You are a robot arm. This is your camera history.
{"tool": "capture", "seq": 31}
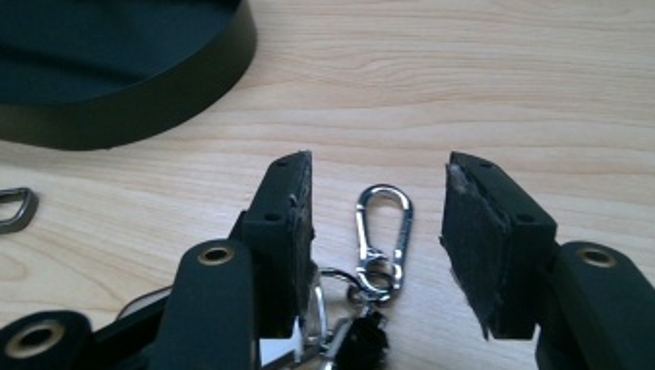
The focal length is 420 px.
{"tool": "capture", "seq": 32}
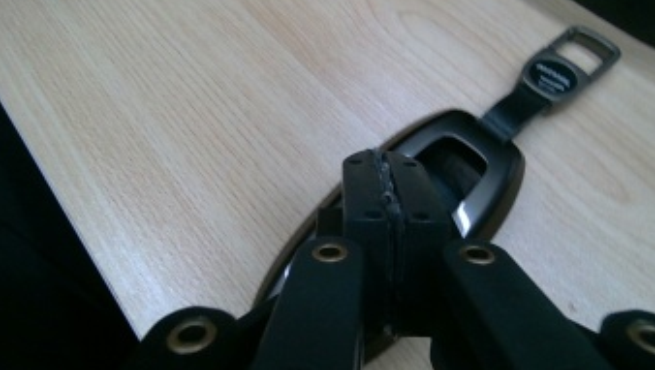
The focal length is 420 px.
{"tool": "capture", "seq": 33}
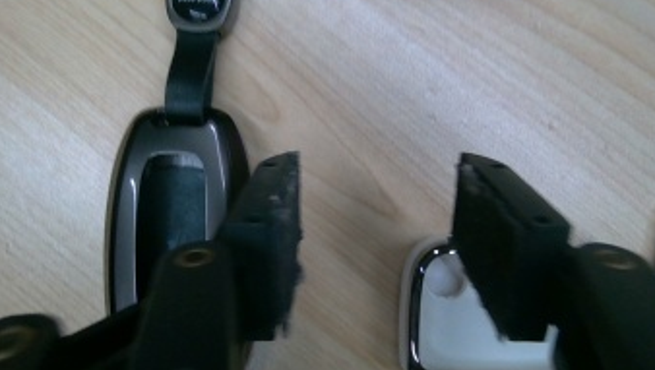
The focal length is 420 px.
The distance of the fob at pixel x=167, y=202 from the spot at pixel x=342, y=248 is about 53 mm.
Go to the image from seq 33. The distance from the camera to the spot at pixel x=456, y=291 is 128 mm.
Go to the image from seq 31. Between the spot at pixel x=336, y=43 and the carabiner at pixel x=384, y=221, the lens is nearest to the carabiner at pixel x=384, y=221.
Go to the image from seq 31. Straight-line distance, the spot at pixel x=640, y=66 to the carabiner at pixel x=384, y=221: 156 mm.
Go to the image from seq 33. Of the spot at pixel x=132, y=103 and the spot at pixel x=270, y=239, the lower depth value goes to the spot at pixel x=270, y=239.
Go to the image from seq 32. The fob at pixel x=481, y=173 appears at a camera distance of 108 mm.
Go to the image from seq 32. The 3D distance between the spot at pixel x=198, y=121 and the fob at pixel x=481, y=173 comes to 93 mm.
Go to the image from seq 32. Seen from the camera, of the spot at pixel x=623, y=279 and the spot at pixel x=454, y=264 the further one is the spot at pixel x=623, y=279.
